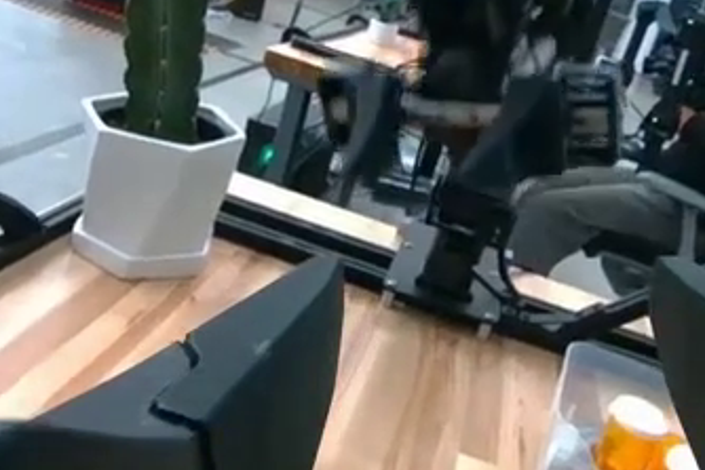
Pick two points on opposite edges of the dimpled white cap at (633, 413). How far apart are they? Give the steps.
True span ≈ 4.7 cm
Edges: (611, 402), (668, 431)
Apparent span = √((668 - 611)² + (431 - 402)²) = 64 px
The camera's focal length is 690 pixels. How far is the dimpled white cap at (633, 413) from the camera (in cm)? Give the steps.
Depth = focal length × true span / apparent span = 690 × 4.7 / 64 = 50.7 cm
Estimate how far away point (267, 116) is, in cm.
235.7
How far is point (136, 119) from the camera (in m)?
0.618
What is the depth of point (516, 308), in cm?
74.6
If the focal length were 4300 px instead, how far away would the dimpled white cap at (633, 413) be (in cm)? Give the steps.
Depth = focal length × true span / apparent span = 4300 × 4.7 / 64 = 315.8 cm
